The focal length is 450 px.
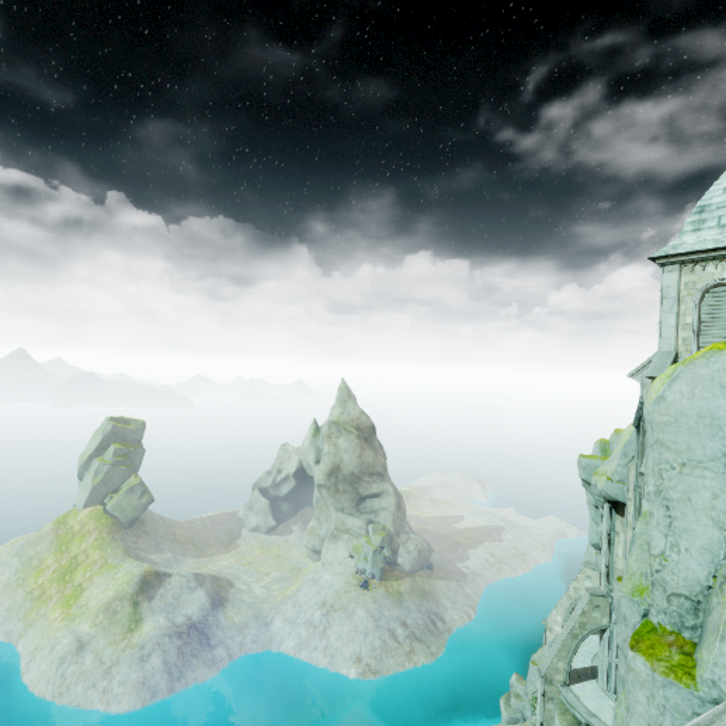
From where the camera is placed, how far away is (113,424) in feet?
246

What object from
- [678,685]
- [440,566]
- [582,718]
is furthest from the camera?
[440,566]

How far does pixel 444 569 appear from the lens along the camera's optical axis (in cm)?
7447

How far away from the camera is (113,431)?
74942mm

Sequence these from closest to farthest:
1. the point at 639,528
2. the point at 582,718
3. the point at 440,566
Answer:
1. the point at 639,528
2. the point at 582,718
3. the point at 440,566

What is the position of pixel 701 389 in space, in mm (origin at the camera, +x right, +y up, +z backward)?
(4641, -393, -6298)

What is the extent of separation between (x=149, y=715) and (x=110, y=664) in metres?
7.12

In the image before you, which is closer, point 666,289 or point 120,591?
point 666,289

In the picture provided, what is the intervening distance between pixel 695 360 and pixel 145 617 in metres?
64.6

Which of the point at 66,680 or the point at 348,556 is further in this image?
the point at 348,556

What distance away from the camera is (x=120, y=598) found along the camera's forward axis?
54.6m

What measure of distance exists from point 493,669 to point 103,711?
4531 centimetres

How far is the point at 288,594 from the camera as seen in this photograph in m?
63.1

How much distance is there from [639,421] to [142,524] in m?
74.8

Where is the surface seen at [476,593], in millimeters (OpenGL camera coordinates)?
(18359, -37793, -72903)

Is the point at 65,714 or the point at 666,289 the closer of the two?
the point at 666,289

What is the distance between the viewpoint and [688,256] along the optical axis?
2271 cm

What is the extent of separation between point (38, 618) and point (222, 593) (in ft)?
75.1

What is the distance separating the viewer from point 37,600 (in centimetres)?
5869

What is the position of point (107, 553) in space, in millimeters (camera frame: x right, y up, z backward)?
(-37065, -27838, -63430)

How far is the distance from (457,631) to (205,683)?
110 feet

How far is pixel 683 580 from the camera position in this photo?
6240mm

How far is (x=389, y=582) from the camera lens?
208ft
